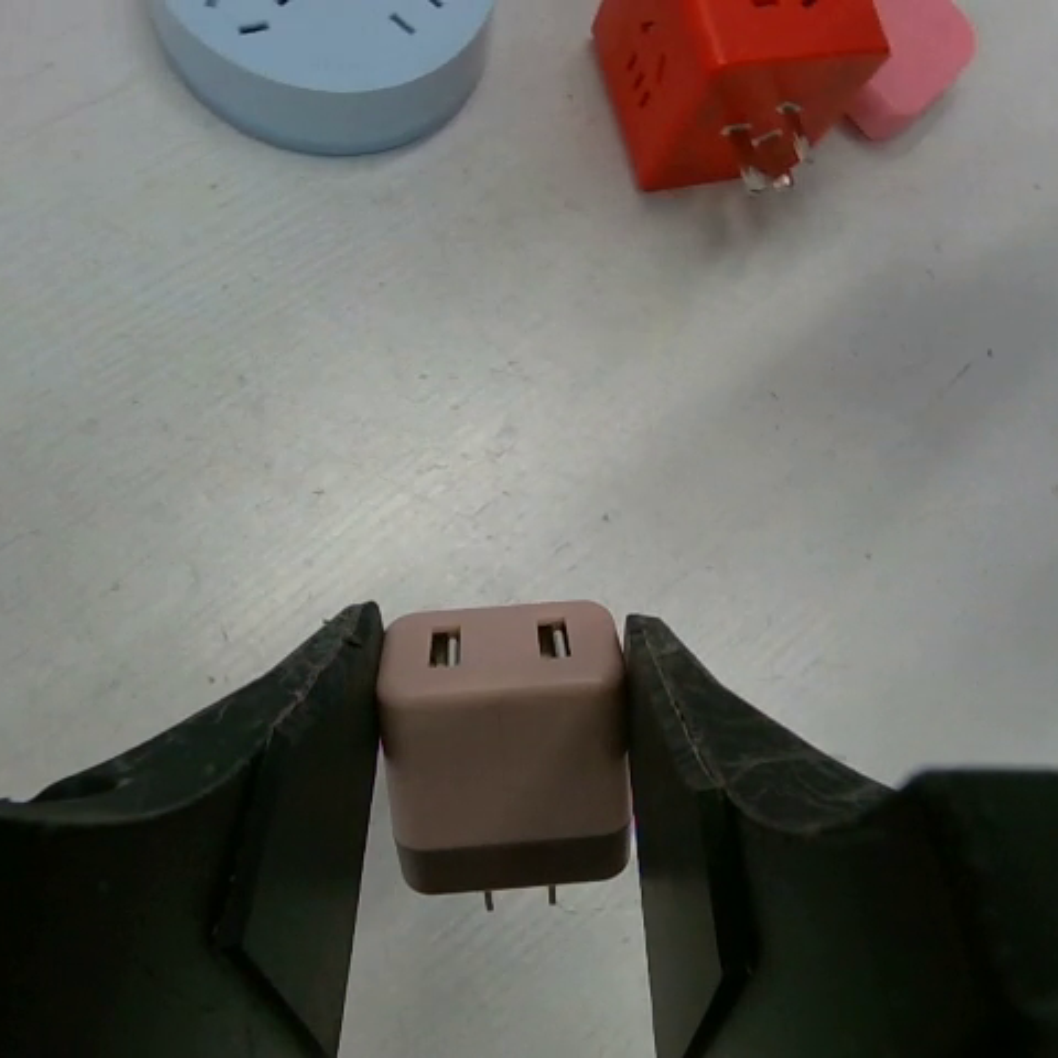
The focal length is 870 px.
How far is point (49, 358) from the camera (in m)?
0.231
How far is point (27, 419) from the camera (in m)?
0.227
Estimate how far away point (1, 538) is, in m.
0.220
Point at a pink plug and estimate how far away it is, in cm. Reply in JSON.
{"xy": [931, 38], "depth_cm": 29.6}
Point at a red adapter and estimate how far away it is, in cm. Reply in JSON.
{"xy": [724, 87], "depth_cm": 23.3}
